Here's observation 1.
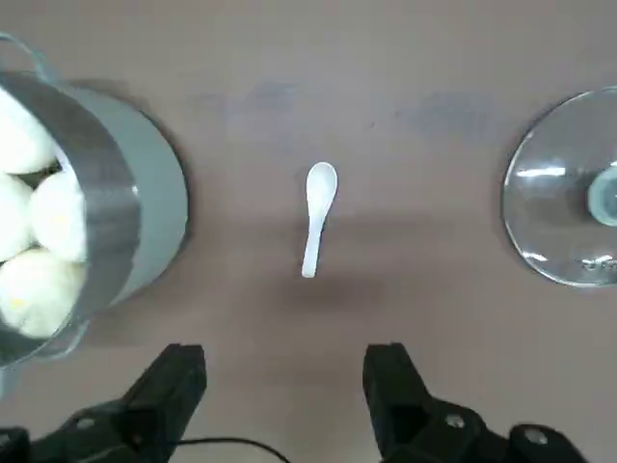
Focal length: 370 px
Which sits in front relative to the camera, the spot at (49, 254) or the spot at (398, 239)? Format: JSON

{"estimate": "spot at (49, 254)"}

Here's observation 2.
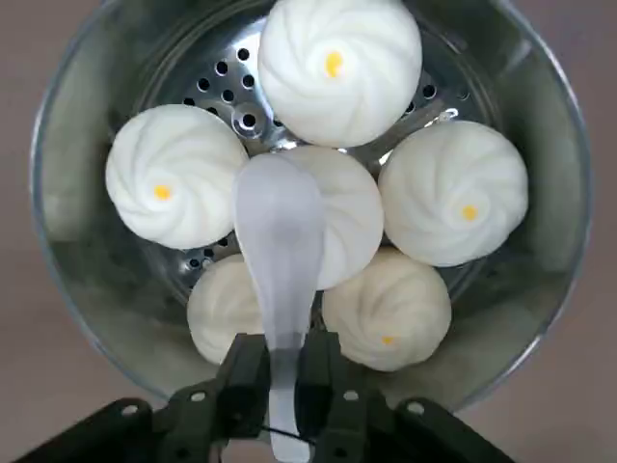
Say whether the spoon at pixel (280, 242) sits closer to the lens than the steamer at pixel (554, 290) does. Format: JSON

{"estimate": true}

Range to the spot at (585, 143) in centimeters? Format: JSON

{"estimate_cm": 13.9}

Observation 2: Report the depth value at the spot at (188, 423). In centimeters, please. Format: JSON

{"estimate_cm": 8.8}

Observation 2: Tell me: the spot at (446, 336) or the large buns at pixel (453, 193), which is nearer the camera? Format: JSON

{"estimate": "large buns at pixel (453, 193)"}

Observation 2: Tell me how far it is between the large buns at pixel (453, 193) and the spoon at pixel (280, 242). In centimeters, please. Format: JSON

{"estimate_cm": 8.9}

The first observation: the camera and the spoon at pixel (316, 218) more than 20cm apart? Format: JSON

{"estimate": true}

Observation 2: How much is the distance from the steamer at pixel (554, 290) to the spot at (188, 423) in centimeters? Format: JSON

{"estimate_cm": 16.2}

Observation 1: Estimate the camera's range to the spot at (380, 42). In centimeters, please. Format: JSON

{"estimate_cm": 42.5}

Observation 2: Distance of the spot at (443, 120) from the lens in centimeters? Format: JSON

{"estimate_cm": 21.2}

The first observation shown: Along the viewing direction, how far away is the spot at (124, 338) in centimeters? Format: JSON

{"estimate_cm": 51.0}

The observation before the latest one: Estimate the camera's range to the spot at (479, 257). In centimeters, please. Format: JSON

{"estimate_cm": 47.1}

